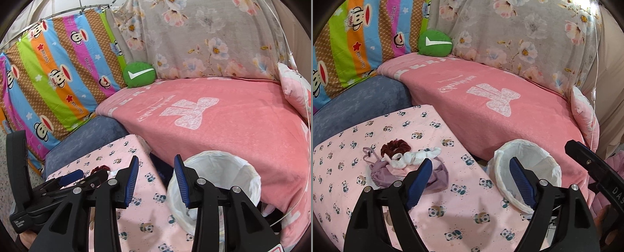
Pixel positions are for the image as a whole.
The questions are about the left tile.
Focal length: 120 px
Q: Tell me the distance between the point at (64,123) and the pink blanket at (223,120). Roughly is fine.
A: The direct distance between the point at (64,123) and the pink blanket at (223,120) works out to 1132 millimeters.
Q: The pink blanket at (223,120) or the white-lined bin at (223,166): which one is farther away from the camera?
A: Of the pink blanket at (223,120) and the white-lined bin at (223,166), the more distant from the viewpoint is the pink blanket.
Q: distance camera the point at (64,123)
Roughly is fine.
A: The point at (64,123) lies at roughly 824 millimeters from the camera.
Q: Could you estimate how far the point at (152,224) is from the camera? Roughly is fine.
A: Seen from the camera, the point at (152,224) lies at a depth of 225 millimeters.
Q: I need the actual distance from the white-lined bin at (223,166) to the point at (110,88), not the on-screen one. Roughly is fine.
A: The segment joining the white-lined bin at (223,166) and the point at (110,88) has a length of 1155 millimeters.
Q: Compare the point at (211,49) with the point at (110,88): which one is closer to the camera?
A: Between the point at (211,49) and the point at (110,88), the one more in the foreground is the point at (211,49).
